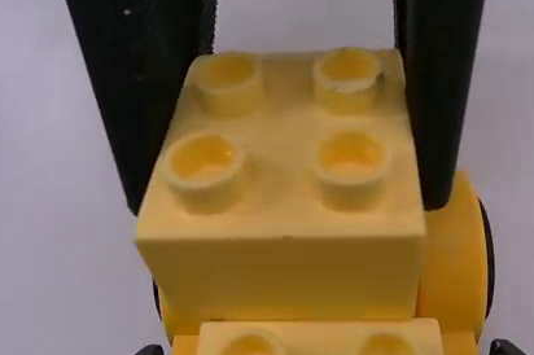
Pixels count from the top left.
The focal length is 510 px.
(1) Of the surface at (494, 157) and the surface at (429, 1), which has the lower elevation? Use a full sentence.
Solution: The one that's lower is the surface at (494, 157).
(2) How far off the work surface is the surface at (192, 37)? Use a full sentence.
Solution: Relative to the work surface, the height of the surface at (192, 37) is 2.1 in.
